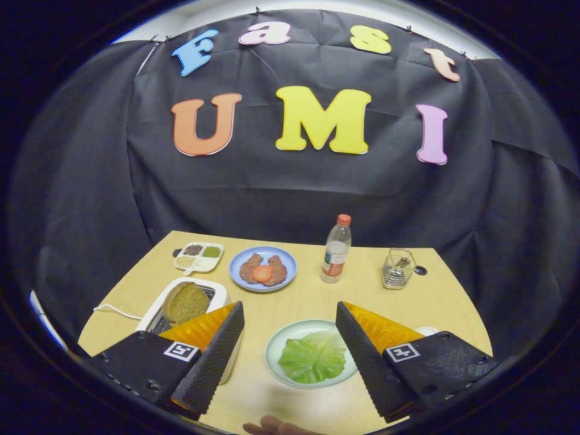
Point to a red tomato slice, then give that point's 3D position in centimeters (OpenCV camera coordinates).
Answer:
(262, 273), at (-7.8, 17.9, 52.2)

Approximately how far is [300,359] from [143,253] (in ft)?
3.220

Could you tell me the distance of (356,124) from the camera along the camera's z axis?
0.628 meters

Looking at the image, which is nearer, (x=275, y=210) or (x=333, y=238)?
(x=333, y=238)

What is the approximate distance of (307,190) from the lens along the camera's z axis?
76.2 centimetres

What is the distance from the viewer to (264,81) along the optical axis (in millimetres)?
574

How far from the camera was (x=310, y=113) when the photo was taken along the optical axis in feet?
2.067

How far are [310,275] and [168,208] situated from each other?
2.455 ft

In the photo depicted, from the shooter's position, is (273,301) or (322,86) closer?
(273,301)

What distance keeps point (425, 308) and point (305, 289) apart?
0.369 metres

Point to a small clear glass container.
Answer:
(398,268)

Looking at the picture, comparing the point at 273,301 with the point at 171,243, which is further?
the point at 171,243

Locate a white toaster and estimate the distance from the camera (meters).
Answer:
[219, 294], 0.284 meters

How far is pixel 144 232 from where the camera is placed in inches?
32.07

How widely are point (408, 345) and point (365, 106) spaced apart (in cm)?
80.7

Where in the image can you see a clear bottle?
(336, 248)

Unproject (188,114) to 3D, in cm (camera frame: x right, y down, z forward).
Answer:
(-44.1, -51.0, 63.4)

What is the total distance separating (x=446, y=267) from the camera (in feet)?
1.800

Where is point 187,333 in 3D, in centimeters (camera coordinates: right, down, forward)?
(-6.3, 7.9, 8.4)

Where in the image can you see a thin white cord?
[114, 309]

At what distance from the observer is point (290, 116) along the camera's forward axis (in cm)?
64.2

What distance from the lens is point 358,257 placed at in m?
0.646

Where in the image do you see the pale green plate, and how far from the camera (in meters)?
(272, 353), 0.293 meters
